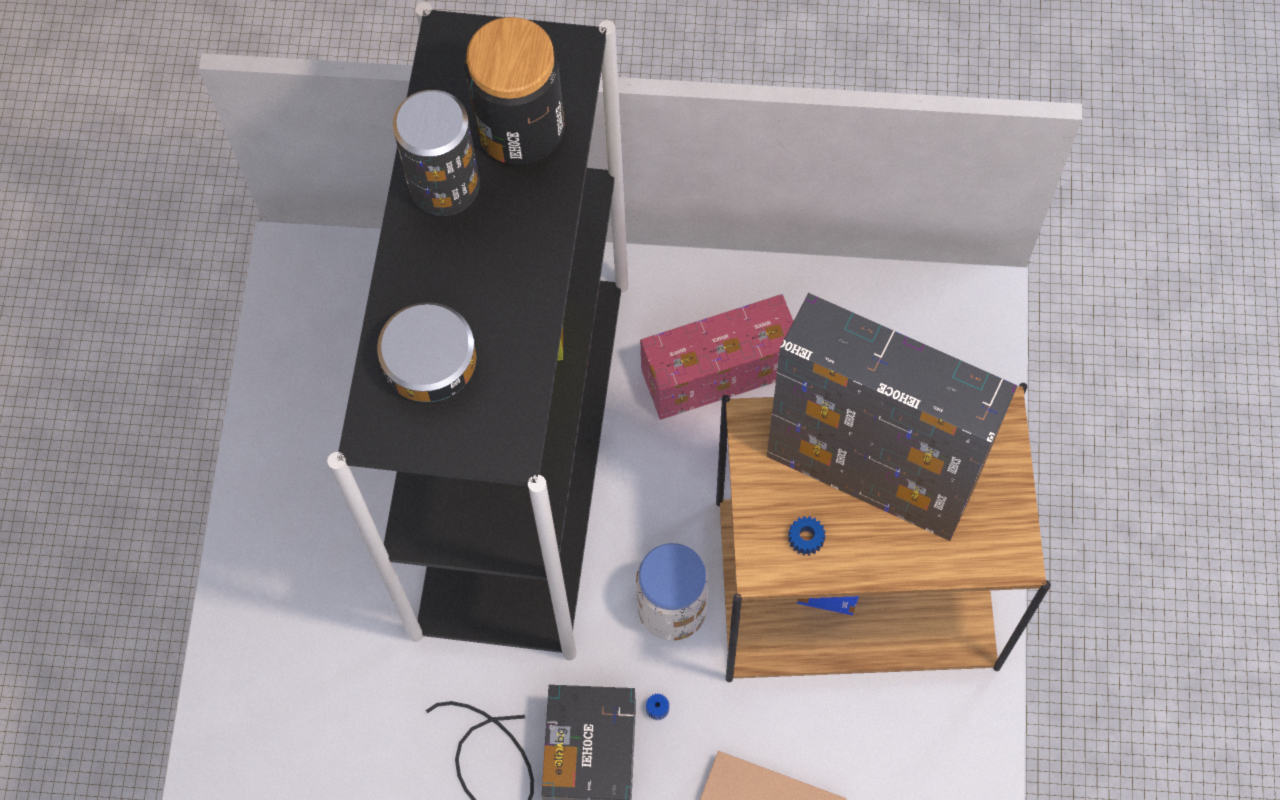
The can at <436, 152> is at a depth of 176 cm.
In this photo, of the gear at <656, 710> and the spot at <1131, 383>, the one closer to the camera is the gear at <656, 710>.
The range from the camera to the box at <715, 356> is 235 cm.
The camera depth at the spot at <966, 222> is 247 cm.
